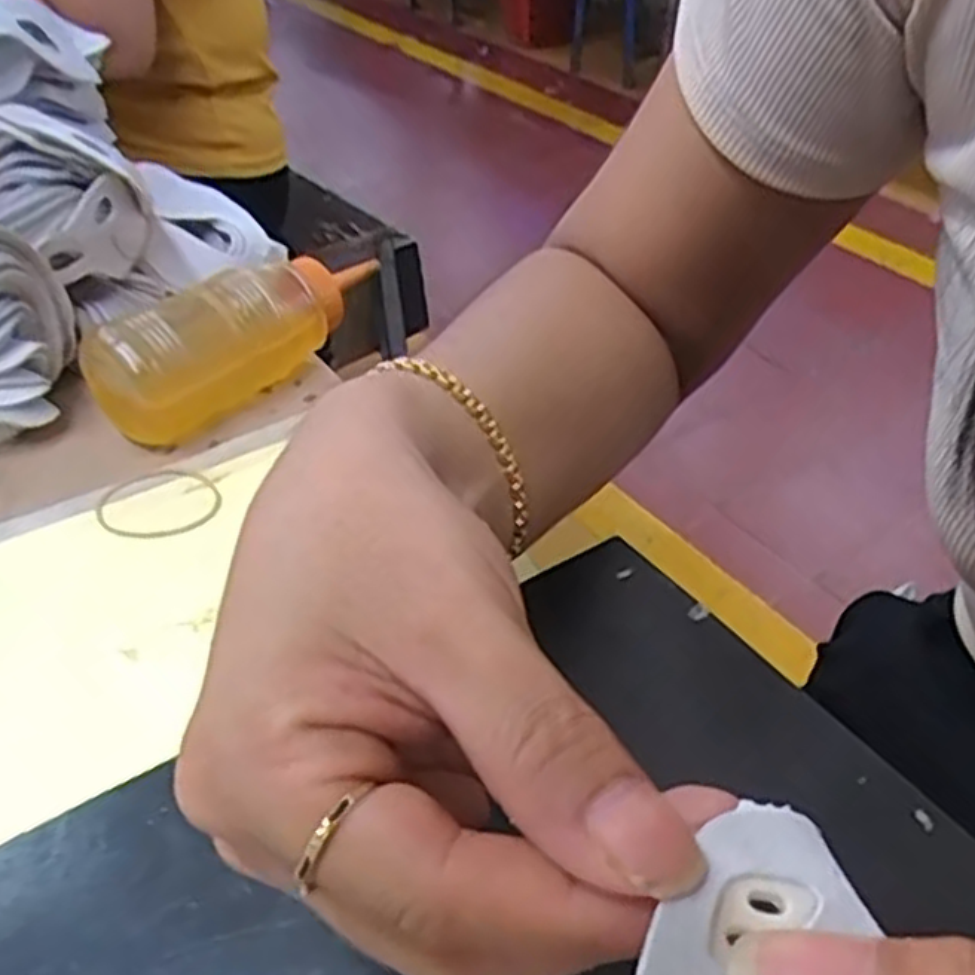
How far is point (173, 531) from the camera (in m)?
0.375
